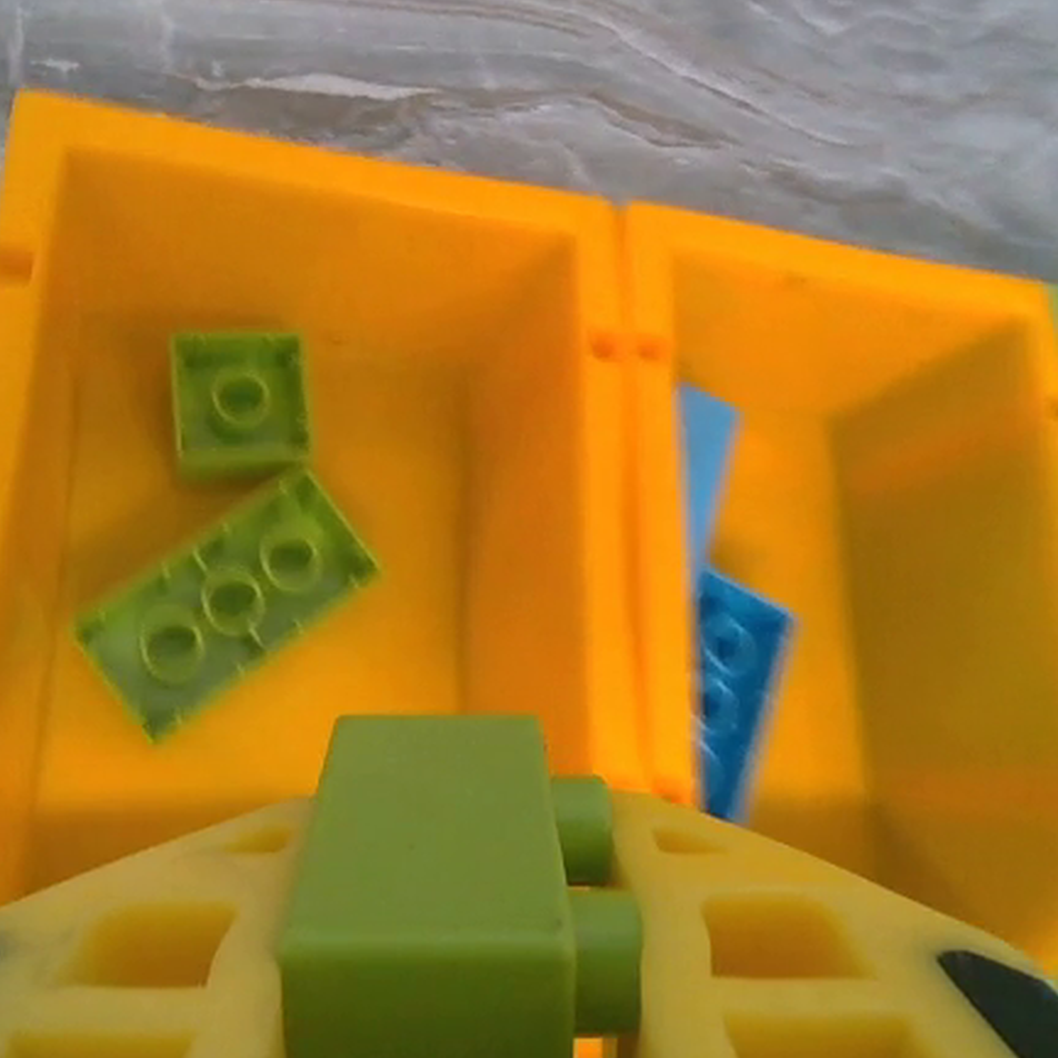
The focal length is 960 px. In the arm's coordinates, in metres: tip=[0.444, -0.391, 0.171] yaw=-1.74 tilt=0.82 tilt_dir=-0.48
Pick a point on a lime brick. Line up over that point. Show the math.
Lime brick: at (420, 882)
Spot straight below the gripper: (461, 852)
Offset right in the image ≈ -0.011 m
Offset up in the image ≈ -0.001 m
Image right, in the arm's axes = (cos(yaw), sin(yaw)) = (cos(-1.74), sin(-1.74)) = (-0.168, -0.986)
Image up, in the arm's axes = (-sin(yaw), cos(yaw)) = (0.986, -0.168)
Move = offset right × image right + offset up × image up = -0.011 × (-0.168, -0.986) + (-0.001) × (0.986, -0.168) = (0.001, 0.011) m
New position = tip + move = (0.444, -0.391) + (0.001, 0.011) = (0.445, -0.380) m
Distance to move = √(0.001² + 0.011²) = 0.011 m
Lined up before moving (within 0.02 m)? 0.011 < 0.02, so yes
